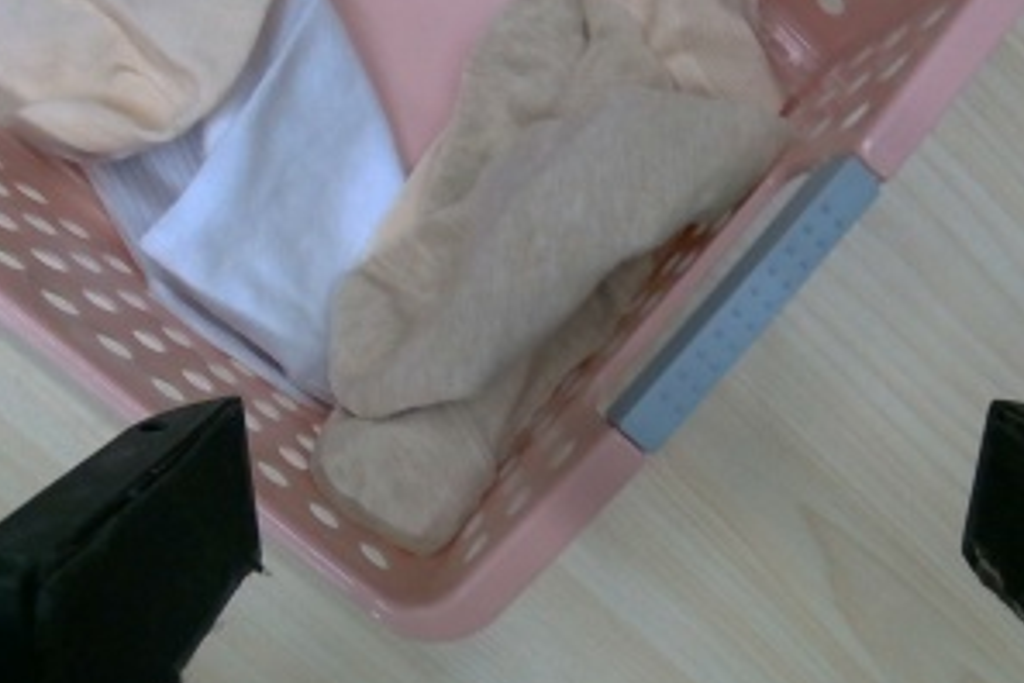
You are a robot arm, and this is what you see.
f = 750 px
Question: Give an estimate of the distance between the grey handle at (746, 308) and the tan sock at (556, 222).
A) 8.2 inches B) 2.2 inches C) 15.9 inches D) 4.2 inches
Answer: B) 2.2 inches

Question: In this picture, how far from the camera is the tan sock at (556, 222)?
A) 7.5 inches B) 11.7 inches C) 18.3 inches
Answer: A) 7.5 inches

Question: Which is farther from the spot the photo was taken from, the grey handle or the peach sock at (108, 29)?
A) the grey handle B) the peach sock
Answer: B) the peach sock

